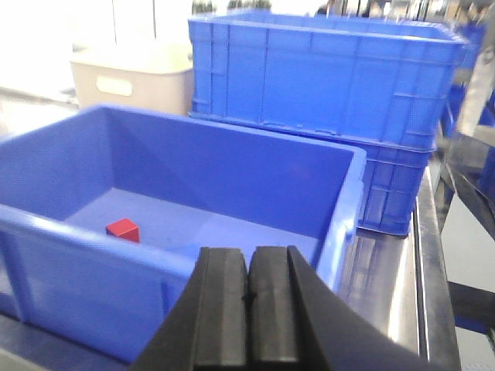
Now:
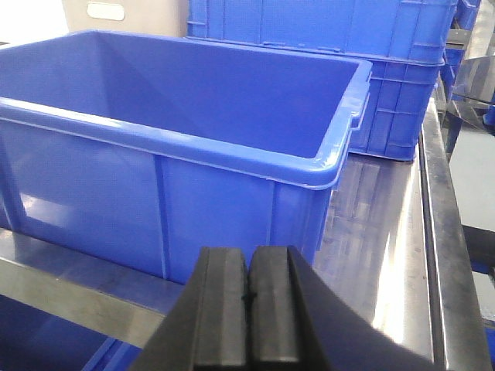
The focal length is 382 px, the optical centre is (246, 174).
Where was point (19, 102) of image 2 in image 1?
[37, 215]
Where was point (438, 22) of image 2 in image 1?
[428, 113]
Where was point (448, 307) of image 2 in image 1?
out of view
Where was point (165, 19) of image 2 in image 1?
[172, 96]
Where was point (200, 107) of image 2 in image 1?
[203, 180]
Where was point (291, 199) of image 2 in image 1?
hidden
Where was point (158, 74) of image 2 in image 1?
[164, 148]
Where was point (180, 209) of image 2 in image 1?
hidden
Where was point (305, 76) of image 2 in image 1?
[304, 159]
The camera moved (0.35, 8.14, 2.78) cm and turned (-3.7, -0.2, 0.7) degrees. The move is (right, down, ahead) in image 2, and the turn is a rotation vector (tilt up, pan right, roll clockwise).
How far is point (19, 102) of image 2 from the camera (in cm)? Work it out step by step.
Same point in image 1: (37, 215)
Lens distortion: small
With the camera's turn undone = (37, 215) rotated by (3.7, 0.2, -0.7) degrees = (40, 193)
Parallax in y = 193 - 102 = 91 px
Pixels from centre = 193 - 174 = 19 px
Depth = (focal length * move down - pixels from centre * move ahead) / parallax = (382 * 8.14 - 19 * 2.78) / 91 = (3109.48 - 52.82) / 91 = 3056.66 / 91 = 33.6 cm
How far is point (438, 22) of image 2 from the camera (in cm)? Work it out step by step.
Same point in image 1: (428, 113)
Lens distortion: small
With the camera's turn undone = (428, 113) rotated by (3.7, 0.2, -0.7) degrees = (431, 85)
Parallax in y = 85 - 22 = 63 px
Pixels from centre = 85 - 174 = -89 px
Depth = (focal length * move down - pixels from centre * move ahead) / parallax = (382 * 8.14 - (-89) * 2.78) / 63 = (3109.48 - (-247.42)) / 63 = 3356.9 / 63 = 53.3 cm
